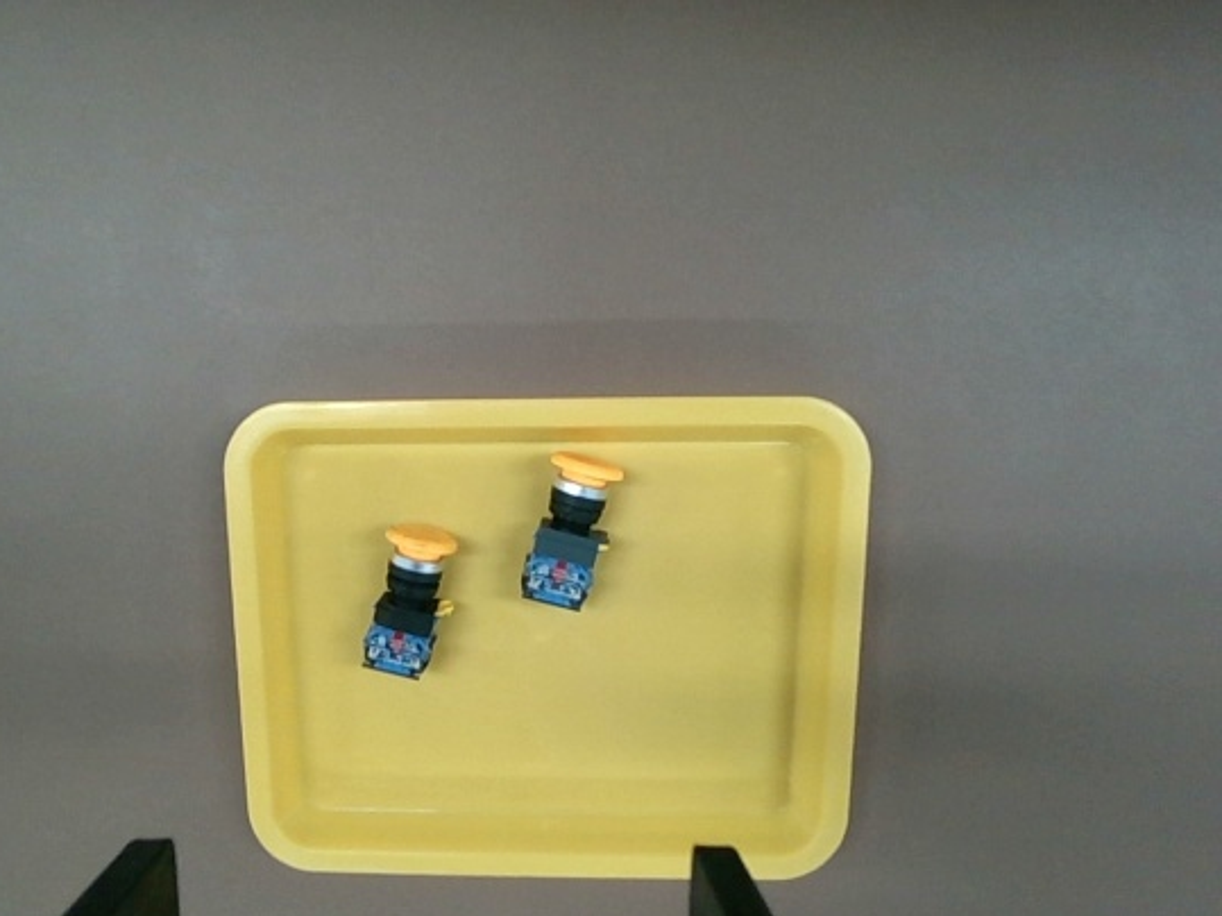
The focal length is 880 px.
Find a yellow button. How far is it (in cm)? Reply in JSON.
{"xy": [418, 543], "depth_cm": 45.6}
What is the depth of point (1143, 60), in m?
0.425
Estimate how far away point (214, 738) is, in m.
0.519
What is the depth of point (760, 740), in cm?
49.9
